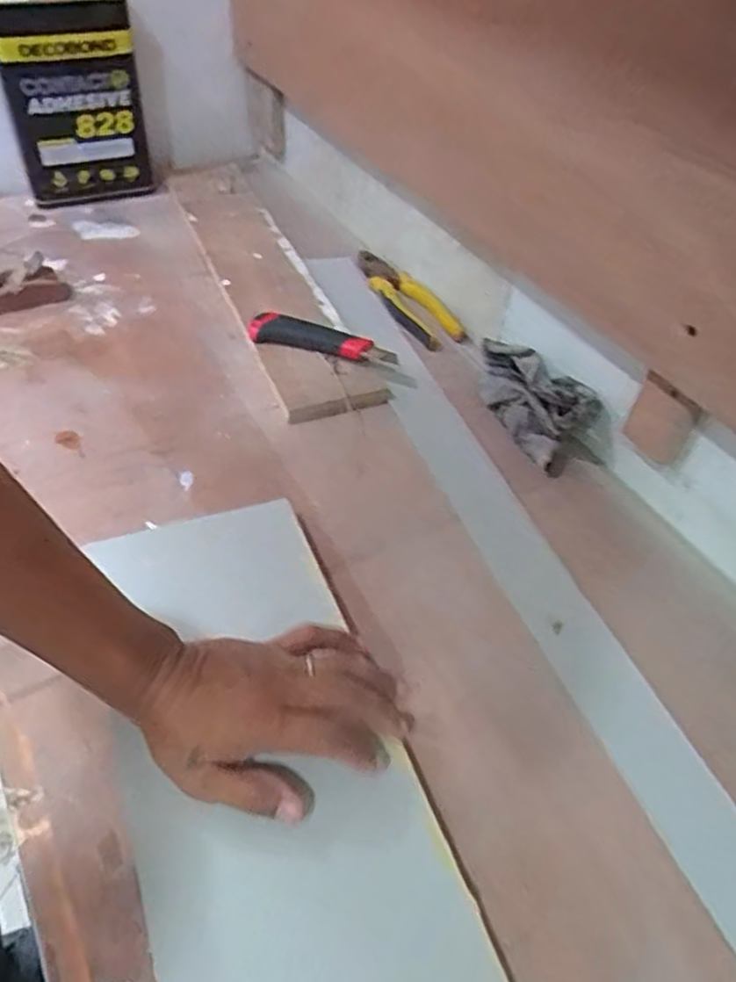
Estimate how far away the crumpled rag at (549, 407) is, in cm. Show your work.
Opposite edges: (481, 342), (596, 421)
Real size across the line of sight ≈ 14.4 cm
Apparent size = √((596 - 481)² + (421 - 342)²) = 140 px
Focal length ≈ 690 px
Distance = focal length × real size / apparent size = 690 × 14.4 / 140 = 71.0 cm
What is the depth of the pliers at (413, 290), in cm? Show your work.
Opposite edges: (361, 250), (461, 343)
Real size across the line of sight ≈ 17.0 cm
Apparent size = √((461 - 361)² + (343 - 250)²) = 137 px
Distance = focal length × real size / apparent size = 690 × 17.0 / 137 = 85.6 cm
